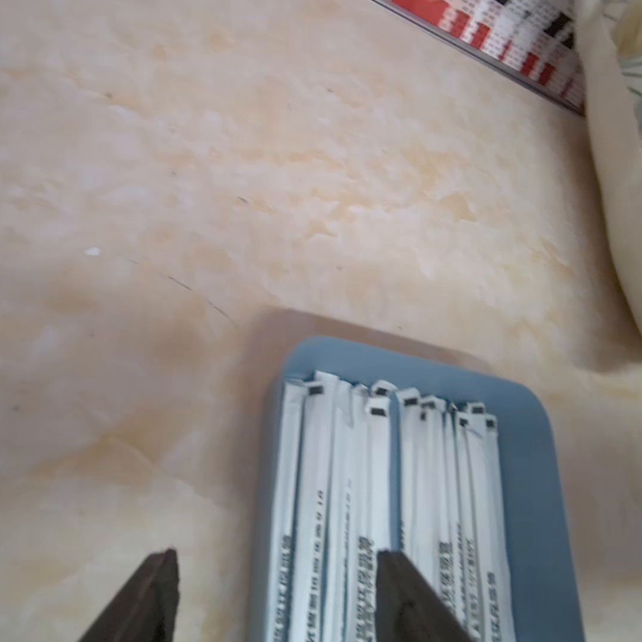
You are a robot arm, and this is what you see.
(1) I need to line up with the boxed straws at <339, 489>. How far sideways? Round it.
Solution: Right: 0.04 meters.
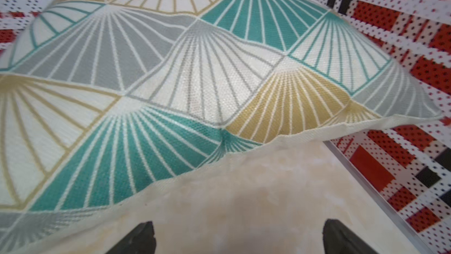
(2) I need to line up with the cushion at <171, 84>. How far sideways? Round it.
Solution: Left: 0.04 meters.
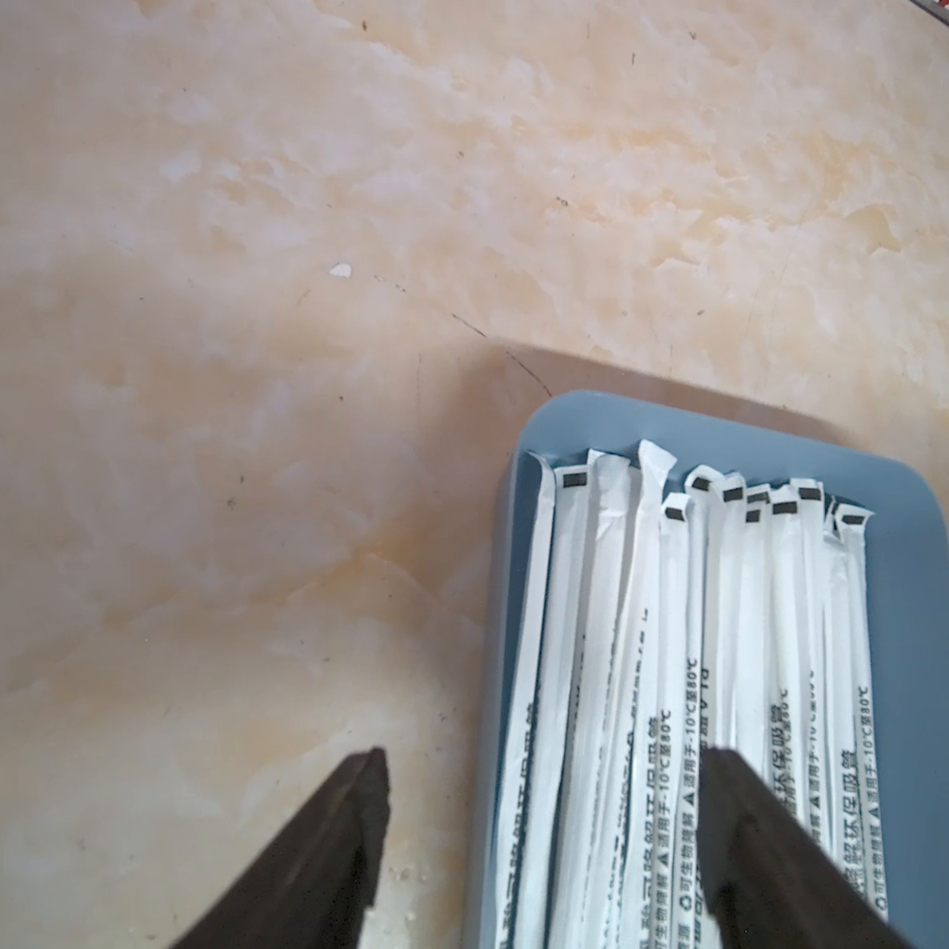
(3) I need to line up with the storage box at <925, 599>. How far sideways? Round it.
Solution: Right: 0.16 meters.
